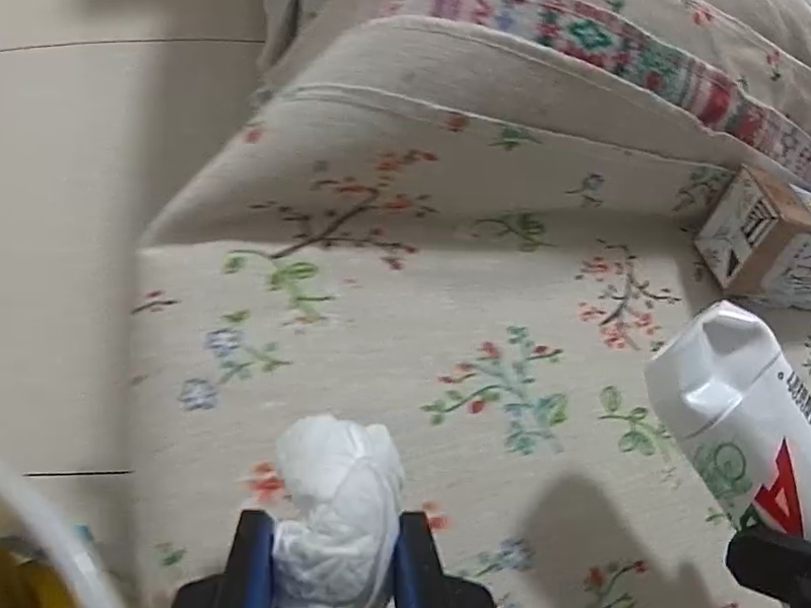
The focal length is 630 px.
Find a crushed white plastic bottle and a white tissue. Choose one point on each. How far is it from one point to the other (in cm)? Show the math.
Crushed white plastic bottle: at (726, 391), depth ≈ 13.1 cm
White tissue: at (343, 468), depth ≈ 11.6 cm
Offset in the image plane ≈ 9.5 cm
Depth offset = 13.1 − 11.6 = 1.5 cm
Distance = √(offset in the image plane² + depth offset²) = √(9.5² + 1.5²) = 9.6 cm
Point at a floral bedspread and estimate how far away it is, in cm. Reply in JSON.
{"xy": [438, 240], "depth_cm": 21.6}
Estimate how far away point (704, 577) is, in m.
0.180
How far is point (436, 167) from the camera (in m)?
0.193
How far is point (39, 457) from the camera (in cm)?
46.8
